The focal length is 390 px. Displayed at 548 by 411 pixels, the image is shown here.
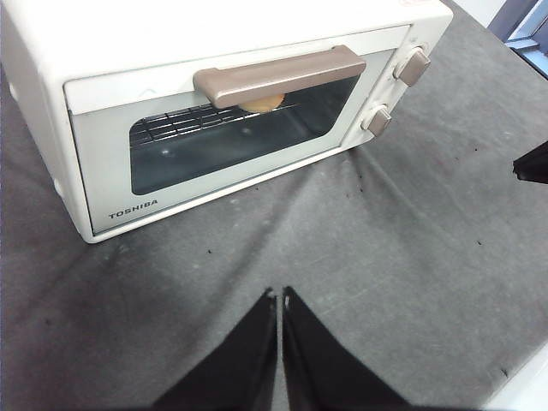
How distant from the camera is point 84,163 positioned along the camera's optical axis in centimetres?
25.8

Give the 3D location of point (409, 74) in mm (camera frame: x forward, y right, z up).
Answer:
(401, 132, 136)

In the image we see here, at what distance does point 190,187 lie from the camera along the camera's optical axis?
0.36m

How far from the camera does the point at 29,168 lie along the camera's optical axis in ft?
1.26

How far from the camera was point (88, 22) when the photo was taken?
0.22 meters

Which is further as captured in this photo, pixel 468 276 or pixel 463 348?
pixel 468 276

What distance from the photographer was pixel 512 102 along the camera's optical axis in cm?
73.4

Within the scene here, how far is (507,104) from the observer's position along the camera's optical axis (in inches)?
28.54

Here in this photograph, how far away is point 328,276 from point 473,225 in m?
0.24

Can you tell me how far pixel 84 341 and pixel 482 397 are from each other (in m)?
0.37

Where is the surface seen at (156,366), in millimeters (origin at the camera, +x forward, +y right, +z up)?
(316, -101, -130)

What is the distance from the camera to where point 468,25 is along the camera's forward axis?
34.65 inches

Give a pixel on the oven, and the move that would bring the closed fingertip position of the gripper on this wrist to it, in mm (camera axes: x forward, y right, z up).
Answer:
(102, 172), offset (142, -125, 50)

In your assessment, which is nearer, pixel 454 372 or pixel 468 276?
pixel 454 372

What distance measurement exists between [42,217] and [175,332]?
16.4 centimetres

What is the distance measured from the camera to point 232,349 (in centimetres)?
8.2

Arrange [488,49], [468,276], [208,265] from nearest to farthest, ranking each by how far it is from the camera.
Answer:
[208,265]
[468,276]
[488,49]

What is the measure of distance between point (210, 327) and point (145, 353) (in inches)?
2.19
